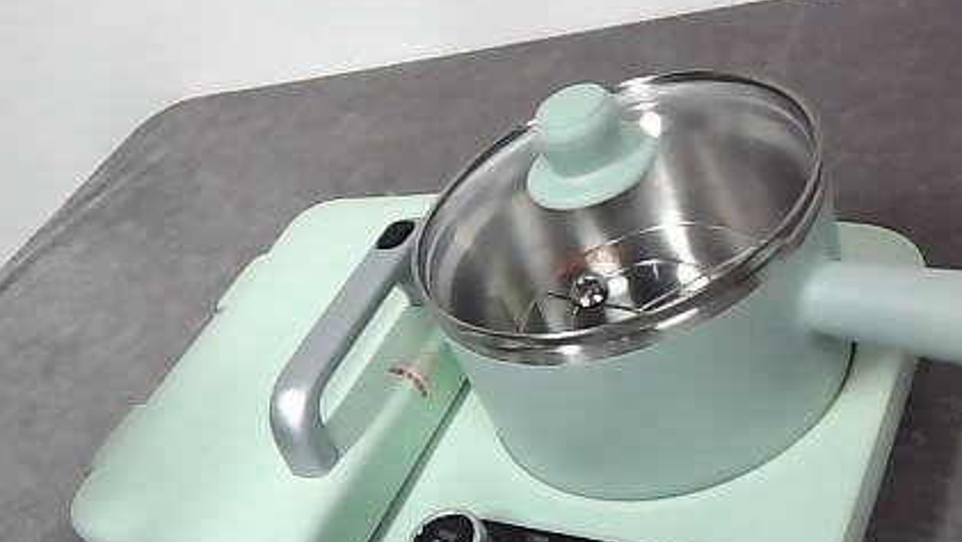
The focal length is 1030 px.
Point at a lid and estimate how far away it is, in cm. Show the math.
Position in the image: (627, 216)
Endpoints: (420, 241), (823, 192)
Size in the image = sqrt((823 - 420)^2 + (241 - 192)^2) = 406 px
Actual size ≈ 15.4 cm
Depth = focal length * actual size / size in the image = 1030 * 15.4 / 406 = 39.1 cm
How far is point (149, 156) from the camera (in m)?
1.048
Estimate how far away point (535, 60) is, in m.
0.832
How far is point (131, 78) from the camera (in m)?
1.130
